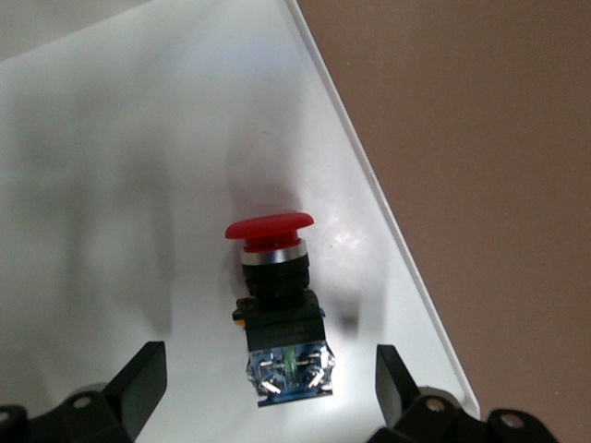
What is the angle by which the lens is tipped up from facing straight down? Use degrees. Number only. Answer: 4
